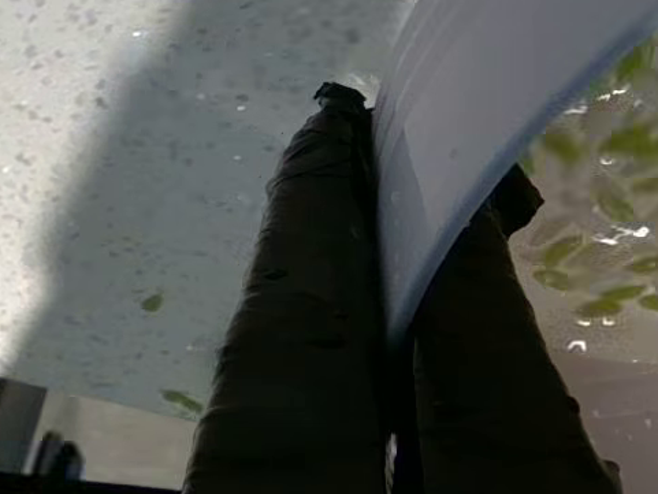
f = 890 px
The z-distance from the camera to the surface at [379, 293] is 0.101 meters.
In this photo, of the surface at [655, 173] and the surface at [88, 240], the more distant one is the surface at [88, 240].
The camera's distance to the surface at [257, 126] comes out to 0.260 meters.
Of the surface at [8, 75] and the surface at [275, 437], the more distant from the viewpoint is the surface at [8, 75].
The estimated depth of the surface at [199, 293] from the camera is 0.301 meters.
In the real scene, the surface at [257, 126] and the surface at [199, 293] are separated by 0.070 meters, point to point.
